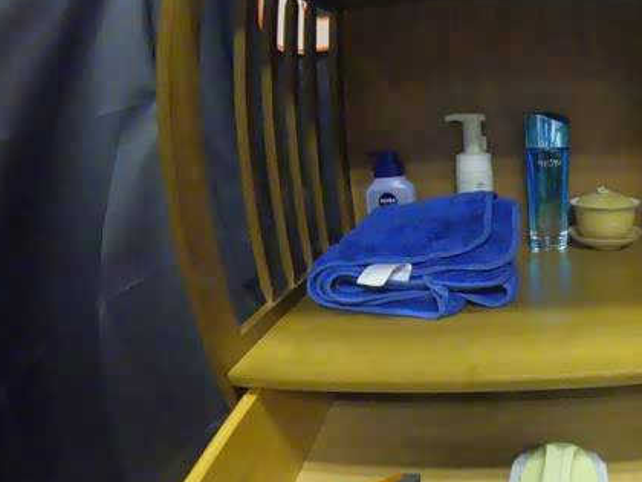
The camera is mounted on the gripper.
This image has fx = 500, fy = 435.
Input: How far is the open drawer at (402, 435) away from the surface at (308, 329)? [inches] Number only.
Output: 5.8
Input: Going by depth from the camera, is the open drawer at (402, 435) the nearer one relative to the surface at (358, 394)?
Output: Yes
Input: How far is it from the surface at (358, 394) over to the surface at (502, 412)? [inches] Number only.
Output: 6.3
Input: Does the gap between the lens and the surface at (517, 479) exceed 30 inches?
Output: No
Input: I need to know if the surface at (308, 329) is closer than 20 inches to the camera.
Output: Yes
